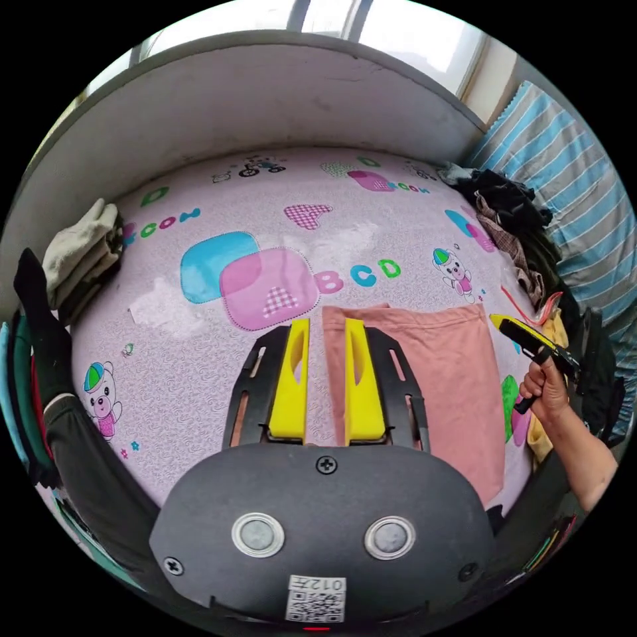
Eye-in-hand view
> Which is the more faraway one, the surface at [424, 229] or the surface at [446, 403]?
The surface at [424, 229]
> From where this photo was taken, how far away is the surface at [345, 278]? (Unit: inches)
~13.2 inches
> what's the real distance the surface at [426, 318] to the surface at [152, 338]
(Unit: inches)
~19.8 inches
> Work out how far the surface at [426, 318] is from the camera's viewpoint. (Unit: inches)
~13.2 inches
